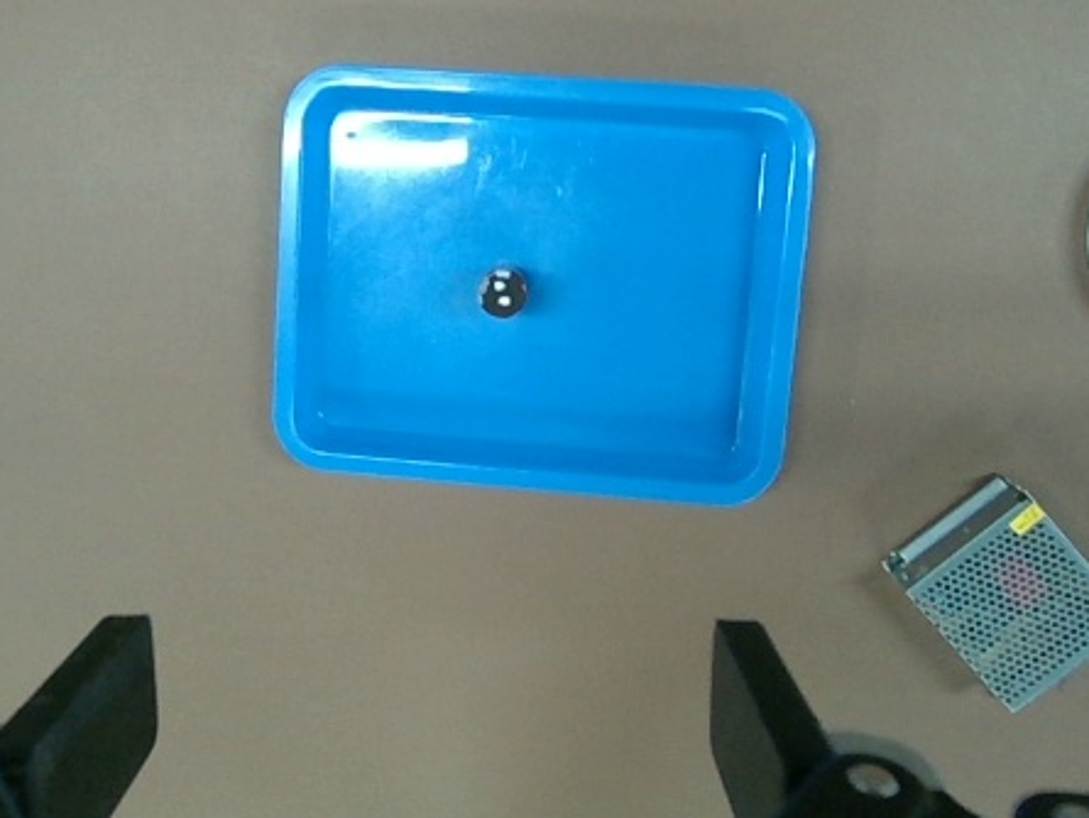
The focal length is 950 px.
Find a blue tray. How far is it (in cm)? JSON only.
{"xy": [449, 194], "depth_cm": 63.2}
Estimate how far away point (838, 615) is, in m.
0.651
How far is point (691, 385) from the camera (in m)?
0.636
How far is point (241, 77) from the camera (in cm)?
63.2
